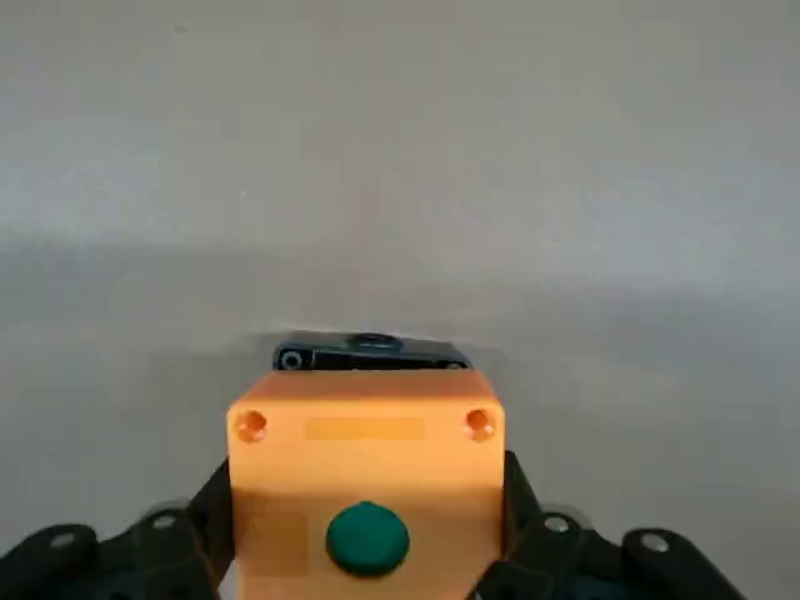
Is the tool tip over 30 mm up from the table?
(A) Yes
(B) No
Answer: (A) Yes
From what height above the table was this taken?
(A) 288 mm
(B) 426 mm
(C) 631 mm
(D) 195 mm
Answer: (D) 195 mm
